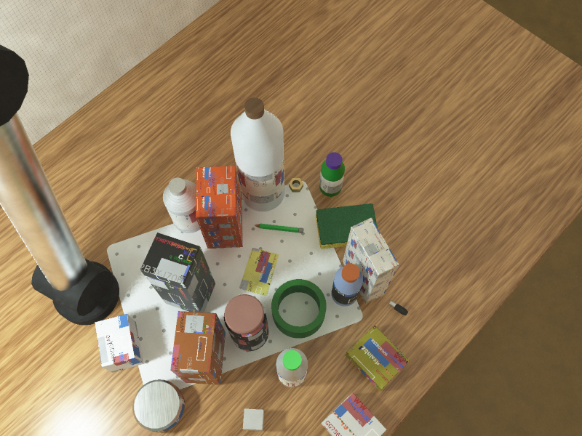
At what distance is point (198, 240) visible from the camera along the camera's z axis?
1.172 m

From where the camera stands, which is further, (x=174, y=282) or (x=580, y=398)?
(x=580, y=398)

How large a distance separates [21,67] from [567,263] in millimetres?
1712

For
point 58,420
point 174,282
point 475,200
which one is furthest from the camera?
point 475,200

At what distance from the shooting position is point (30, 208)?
787 mm

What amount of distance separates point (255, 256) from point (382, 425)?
383mm

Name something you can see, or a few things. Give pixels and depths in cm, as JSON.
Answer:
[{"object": "bottle", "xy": [346, 285], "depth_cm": 102.2}]

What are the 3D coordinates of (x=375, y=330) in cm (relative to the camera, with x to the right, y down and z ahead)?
(15.2, 20.2, 107.6)

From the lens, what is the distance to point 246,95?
4.279 ft

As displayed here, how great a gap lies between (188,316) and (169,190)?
0.232 meters

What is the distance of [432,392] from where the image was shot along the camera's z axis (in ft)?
5.629

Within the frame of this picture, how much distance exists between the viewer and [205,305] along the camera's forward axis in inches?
43.72

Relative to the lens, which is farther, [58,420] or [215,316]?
[58,420]

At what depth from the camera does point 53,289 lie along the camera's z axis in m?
1.003

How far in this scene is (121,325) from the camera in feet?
3.419

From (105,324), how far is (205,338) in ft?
0.692

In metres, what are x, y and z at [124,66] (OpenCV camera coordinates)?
(-0.363, -0.332, 1.310)

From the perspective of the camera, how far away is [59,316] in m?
1.115
